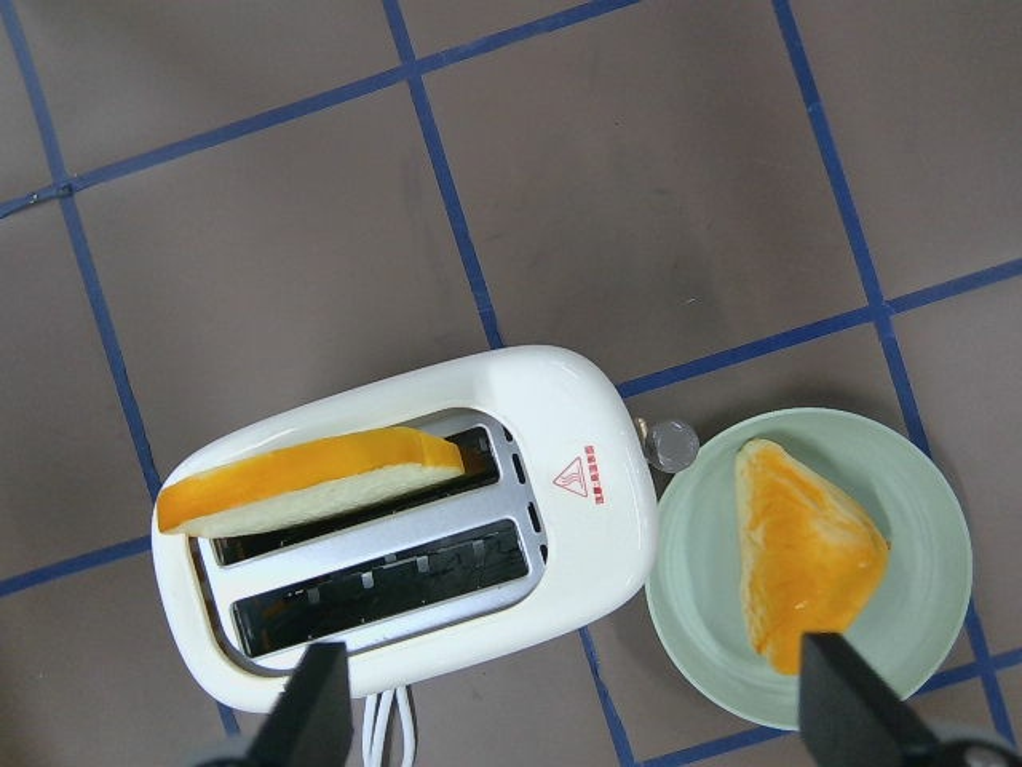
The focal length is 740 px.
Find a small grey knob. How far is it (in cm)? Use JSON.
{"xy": [668, 440], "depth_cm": 33.6}
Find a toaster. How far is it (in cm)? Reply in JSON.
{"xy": [467, 571], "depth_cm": 33.3}
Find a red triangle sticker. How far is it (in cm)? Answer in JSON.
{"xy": [572, 480], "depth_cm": 31.4}
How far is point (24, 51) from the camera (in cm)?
48.8
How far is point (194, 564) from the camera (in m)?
0.33
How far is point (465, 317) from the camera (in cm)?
48.3
